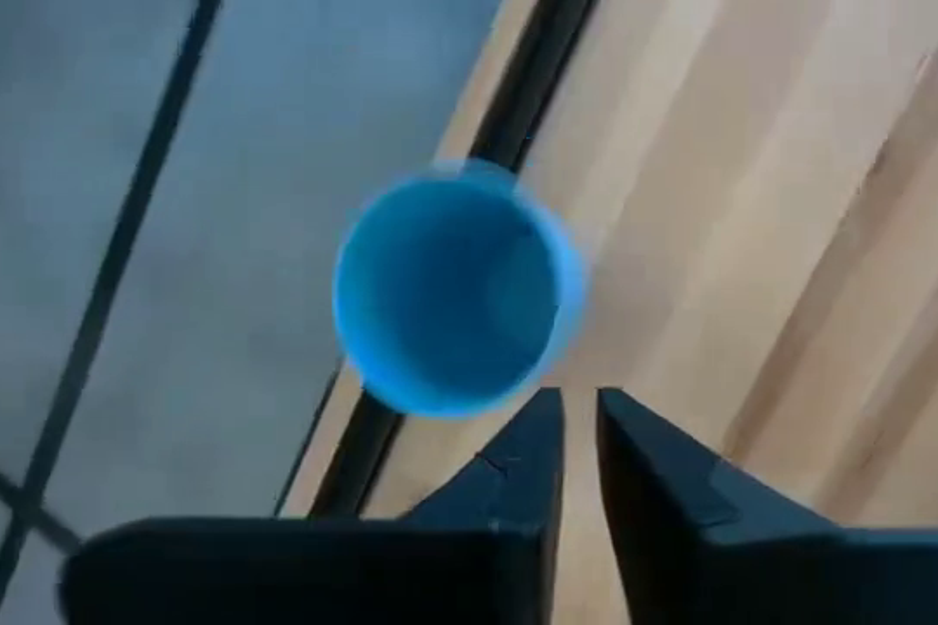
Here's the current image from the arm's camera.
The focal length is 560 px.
Operator: State whether the round blue cup at x=452, y=289 appears left or right of the gripper. Answer in a sentence.
Robot: It's left for the round blue cup at x=452, y=289.
Operator: Question for the scene: gripper goes 30 centimeters ahead in its facing direction — is the round blue cup at x=452, y=289 still beyond it? True or false?
Robot: False.
